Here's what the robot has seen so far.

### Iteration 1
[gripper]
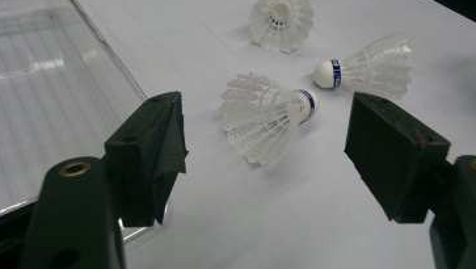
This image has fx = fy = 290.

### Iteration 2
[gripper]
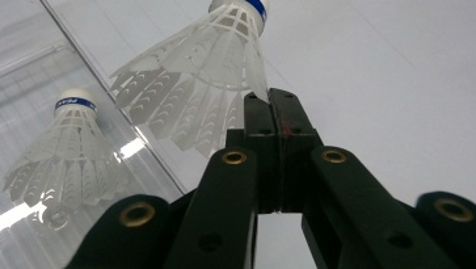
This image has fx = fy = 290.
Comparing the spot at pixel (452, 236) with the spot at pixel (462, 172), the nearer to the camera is the spot at pixel (452, 236).
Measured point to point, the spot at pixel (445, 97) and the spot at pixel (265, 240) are 223 mm apart.
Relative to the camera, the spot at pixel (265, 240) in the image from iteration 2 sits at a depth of 209 mm.
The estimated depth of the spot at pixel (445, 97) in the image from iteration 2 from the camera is 266 mm.
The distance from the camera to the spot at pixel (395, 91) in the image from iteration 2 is 263 mm.
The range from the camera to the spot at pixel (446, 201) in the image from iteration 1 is 71 mm.
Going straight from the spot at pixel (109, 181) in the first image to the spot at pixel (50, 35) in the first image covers 255 mm.
